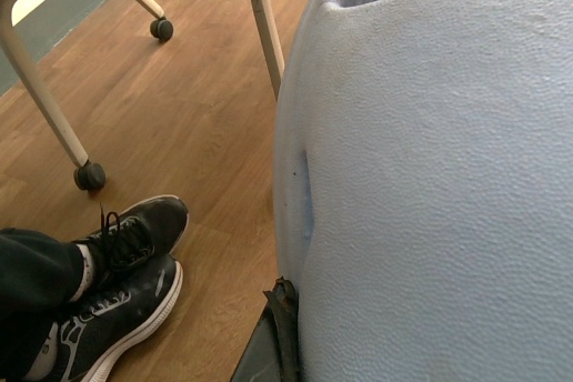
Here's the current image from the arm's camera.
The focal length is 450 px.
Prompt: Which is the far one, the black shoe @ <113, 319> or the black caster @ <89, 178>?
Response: the black caster

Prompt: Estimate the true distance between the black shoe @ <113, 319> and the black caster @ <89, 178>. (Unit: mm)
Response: 338 millimeters

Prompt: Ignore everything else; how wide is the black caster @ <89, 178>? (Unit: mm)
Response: 53 millimeters

